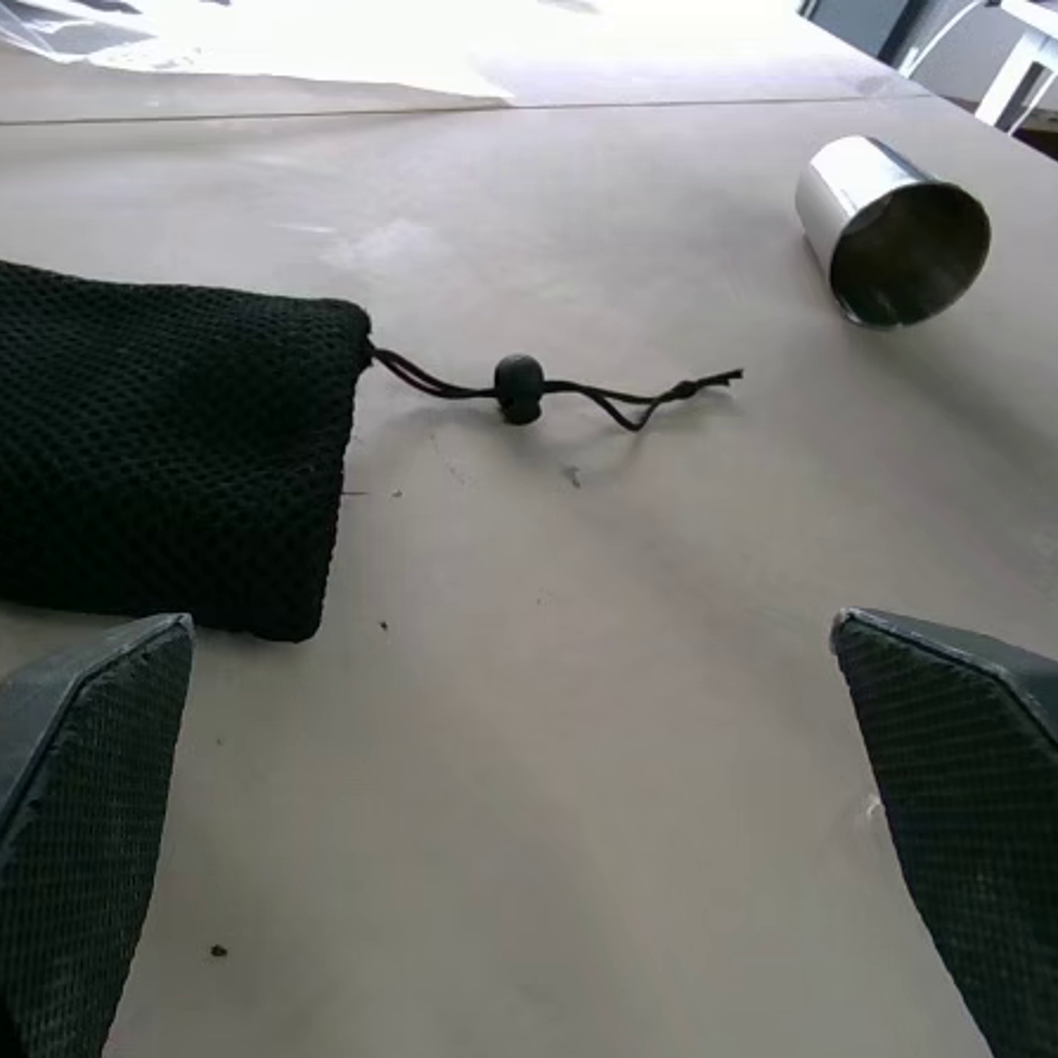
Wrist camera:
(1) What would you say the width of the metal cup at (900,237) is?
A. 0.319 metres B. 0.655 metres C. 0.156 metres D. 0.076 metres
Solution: D. 0.076 metres
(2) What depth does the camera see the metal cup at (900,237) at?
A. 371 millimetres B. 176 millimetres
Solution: A. 371 millimetres
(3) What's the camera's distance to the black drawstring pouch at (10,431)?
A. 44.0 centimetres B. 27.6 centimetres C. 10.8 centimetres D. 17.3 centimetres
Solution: D. 17.3 centimetres
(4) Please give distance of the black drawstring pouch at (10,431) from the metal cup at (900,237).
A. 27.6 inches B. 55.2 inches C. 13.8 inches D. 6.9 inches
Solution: C. 13.8 inches
